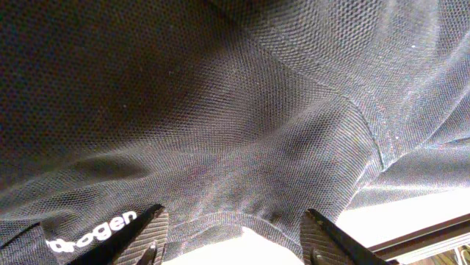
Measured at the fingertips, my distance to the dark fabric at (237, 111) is 44 mm.
